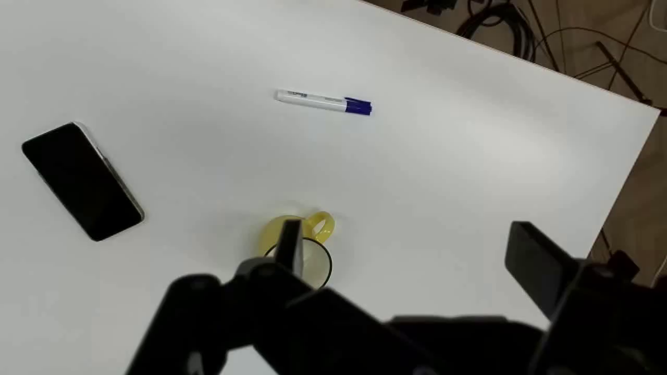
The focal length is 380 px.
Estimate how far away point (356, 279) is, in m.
0.640
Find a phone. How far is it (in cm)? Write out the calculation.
Location: (77, 172)
Edges: (48, 131), (118, 232)
Apparent span = √((118 − 48)² + (232 − 131)²) = 123 px
Actual span ≈ 14.7 cm
Distance from the camera = focal length × actual span ÷ apparent span = 380 × 14.7 ÷ 123 = 45.4 cm
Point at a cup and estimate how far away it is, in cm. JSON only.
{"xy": [318, 263], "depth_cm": 53.9}
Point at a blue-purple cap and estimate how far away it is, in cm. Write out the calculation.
Location: (360, 107)
Edges: (346, 104), (371, 108)
Apparent span = √((371 − 346)² + (108 − 104)²) = 25 px
Actual span ≈ 3.6 cm
Distance from the camera = focal length × actual span ÷ apparent span = 380 × 3.6 ÷ 25 = 54.7 cm
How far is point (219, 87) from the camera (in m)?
0.486
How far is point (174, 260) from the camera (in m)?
0.551
